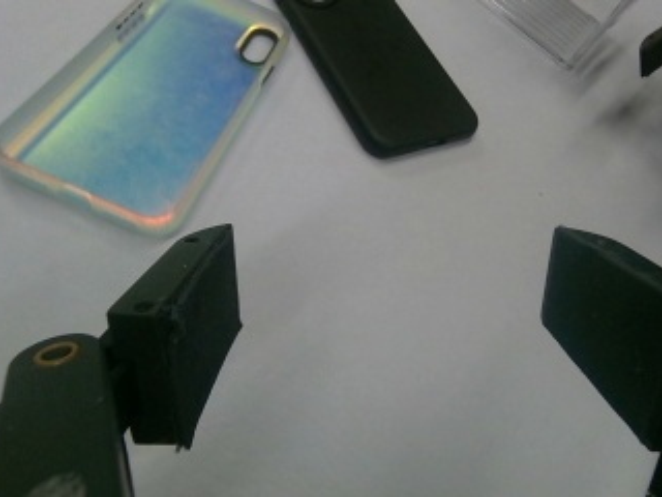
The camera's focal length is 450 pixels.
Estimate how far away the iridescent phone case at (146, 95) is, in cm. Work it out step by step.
Actual span: about 8.1 cm
Endpoints: (77, 55), (230, 145)
Span in the image = sqrt((230 - 77)^2 + (145 - 55)^2) = 178 px
Depth = focal length * actual span / span in the image = 450 * 8.1 / 178 = 20.5 cm
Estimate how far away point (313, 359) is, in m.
0.174
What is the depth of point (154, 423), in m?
0.072
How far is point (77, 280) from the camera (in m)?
0.160
